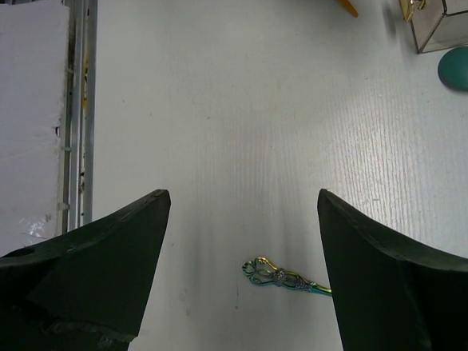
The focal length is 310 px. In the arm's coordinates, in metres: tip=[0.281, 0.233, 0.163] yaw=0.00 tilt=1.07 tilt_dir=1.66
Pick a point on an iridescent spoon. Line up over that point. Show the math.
Iridescent spoon: pixel (259, 270)
Going straight down, the gripper lands at: (276, 209)
Gap right in the image ~ -0.015 m
Gap up in the image ~ -0.056 m
Image right, in the arm's axes = (cos(yaw), sin(yaw)) = (cos(0.00), sin(0.00)) = (1.000, 0.000)
Image up, in the arm's axes = (-sin(yaw), cos(yaw)) = (0.000, 1.000)
Move = gap right * image right + gap up * image up = -0.015 * (1.000, 0.000) + (-0.056) * (0.000, 1.000) = (-0.015, -0.056) m
Target = tip + move = (0.281, 0.233) + (-0.015, -0.056) = (0.266, 0.177) m
Length of the move = sqrt((-0.015)**2 + (-0.056)**2) = 0.058 m
Lined up to begin with (within 0.02 m)? 0.058 >= 0.02, so no
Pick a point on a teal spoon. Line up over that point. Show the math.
Teal spoon: pixel (467, 69)
Going straight down, the gripper lands at: (276, 209)
Gap right in the image ~ 0.170 m
Gap up in the image ~ 0.119 m
Image right, in the arm's axes = (cos(yaw), sin(yaw)) = (cos(0.00), sin(0.00)) = (1.000, 0.000)
Image up, in the arm's axes = (-sin(yaw), cos(yaw)) = (0.000, 1.000)
Move = gap right * image right + gap up * image up = 0.170 * (1.000, 0.000) + 0.119 * (0.000, 1.000) = (0.170, 0.119) m
Target = tip + move = (0.281, 0.233) + (0.170, 0.119) = (0.451, 0.352) m
Length of the move = sqrt(0.170**2 + 0.119**2) = 0.208 m
Lined up to begin with (within 0.02 m)? 0.208 >= 0.02, so no
